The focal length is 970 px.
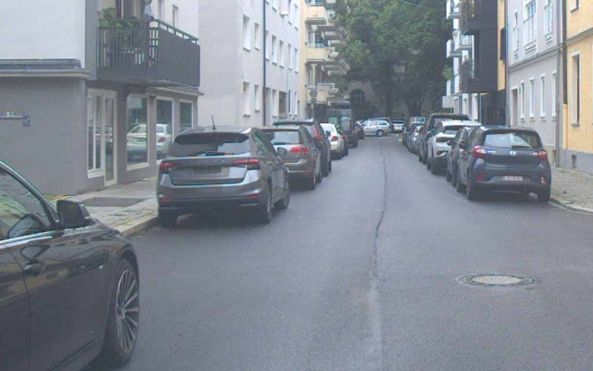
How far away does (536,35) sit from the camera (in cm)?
3499

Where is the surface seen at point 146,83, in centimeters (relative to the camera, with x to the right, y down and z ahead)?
(-377, -245, 2474)

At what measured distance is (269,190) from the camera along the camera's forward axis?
1483 centimetres

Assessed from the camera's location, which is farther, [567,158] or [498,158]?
[567,158]

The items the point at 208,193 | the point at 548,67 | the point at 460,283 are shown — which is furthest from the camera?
the point at 548,67

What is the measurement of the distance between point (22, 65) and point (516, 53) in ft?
85.6

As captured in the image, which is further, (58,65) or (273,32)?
(273,32)

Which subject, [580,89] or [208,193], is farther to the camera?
[580,89]

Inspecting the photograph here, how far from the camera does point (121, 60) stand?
67.0 ft

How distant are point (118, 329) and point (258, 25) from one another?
4222 cm

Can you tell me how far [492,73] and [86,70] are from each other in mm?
30027

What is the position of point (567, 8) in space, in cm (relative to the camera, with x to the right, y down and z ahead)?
(851, -529, 2967)

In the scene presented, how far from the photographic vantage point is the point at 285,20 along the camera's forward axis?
58.0 m

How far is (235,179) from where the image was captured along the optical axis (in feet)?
48.2

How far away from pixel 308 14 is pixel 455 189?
47831 mm

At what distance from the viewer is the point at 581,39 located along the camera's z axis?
27571mm

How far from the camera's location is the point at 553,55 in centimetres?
3219

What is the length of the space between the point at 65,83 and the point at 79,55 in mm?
602

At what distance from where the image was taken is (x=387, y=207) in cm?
1740

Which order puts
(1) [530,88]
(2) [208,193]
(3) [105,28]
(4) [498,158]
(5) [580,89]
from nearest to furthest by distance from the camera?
(2) [208,193] < (4) [498,158] < (3) [105,28] < (5) [580,89] < (1) [530,88]

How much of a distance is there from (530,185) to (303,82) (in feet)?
160

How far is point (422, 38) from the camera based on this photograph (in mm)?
76213

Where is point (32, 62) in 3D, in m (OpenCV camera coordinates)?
(-5.16, -2.30, 19.49)
